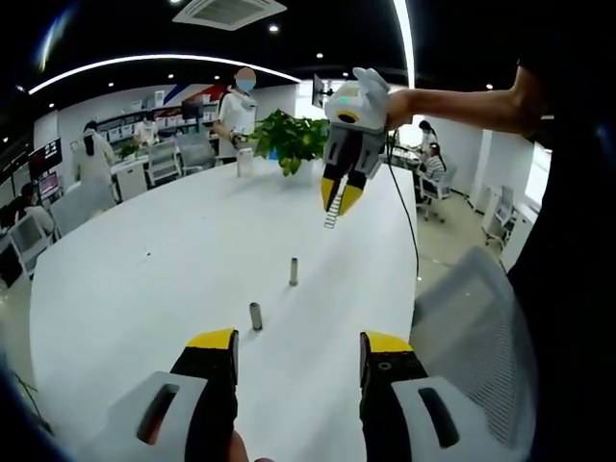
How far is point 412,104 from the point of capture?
0.763ft

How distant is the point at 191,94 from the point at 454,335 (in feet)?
22.179

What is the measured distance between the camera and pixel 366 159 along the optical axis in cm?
24.6

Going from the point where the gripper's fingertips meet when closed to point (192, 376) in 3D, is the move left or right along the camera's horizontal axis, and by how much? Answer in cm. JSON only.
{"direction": "left", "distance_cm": 4.7}

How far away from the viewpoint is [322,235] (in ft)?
1.741

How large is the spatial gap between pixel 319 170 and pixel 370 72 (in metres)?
1.005

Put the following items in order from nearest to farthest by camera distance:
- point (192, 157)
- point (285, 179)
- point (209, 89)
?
point (285, 179) → point (192, 157) → point (209, 89)

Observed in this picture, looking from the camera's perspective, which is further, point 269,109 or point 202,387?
point 269,109

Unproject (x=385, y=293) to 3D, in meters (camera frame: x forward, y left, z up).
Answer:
(0.363, -0.161, -0.102)

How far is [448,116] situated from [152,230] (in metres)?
0.779

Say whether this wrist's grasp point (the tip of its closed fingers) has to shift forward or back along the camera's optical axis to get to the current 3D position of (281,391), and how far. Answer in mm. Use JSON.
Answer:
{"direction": "forward", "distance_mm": 90}

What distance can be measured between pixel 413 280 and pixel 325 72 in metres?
6.305

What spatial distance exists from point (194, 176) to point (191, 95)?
5.531 m

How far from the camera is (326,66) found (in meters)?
3.972

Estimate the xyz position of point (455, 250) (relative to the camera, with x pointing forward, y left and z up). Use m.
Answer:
(1.934, -1.835, -0.123)

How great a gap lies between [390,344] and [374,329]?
0.241 metres

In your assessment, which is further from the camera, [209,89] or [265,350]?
[209,89]

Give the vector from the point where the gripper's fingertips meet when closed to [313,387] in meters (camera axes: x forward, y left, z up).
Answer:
(0.096, -0.010, -0.130)

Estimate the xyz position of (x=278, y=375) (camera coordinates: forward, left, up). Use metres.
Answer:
(0.224, 0.032, -0.178)

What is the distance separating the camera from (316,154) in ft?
2.553

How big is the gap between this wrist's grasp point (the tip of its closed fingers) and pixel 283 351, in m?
0.175

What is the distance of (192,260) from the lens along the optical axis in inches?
16.13

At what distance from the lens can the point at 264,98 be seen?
5341 millimetres

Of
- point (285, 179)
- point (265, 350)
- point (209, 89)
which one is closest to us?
point (265, 350)

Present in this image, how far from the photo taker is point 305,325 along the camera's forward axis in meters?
0.299

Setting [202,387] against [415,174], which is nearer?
[202,387]

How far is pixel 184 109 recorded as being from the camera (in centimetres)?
287.0
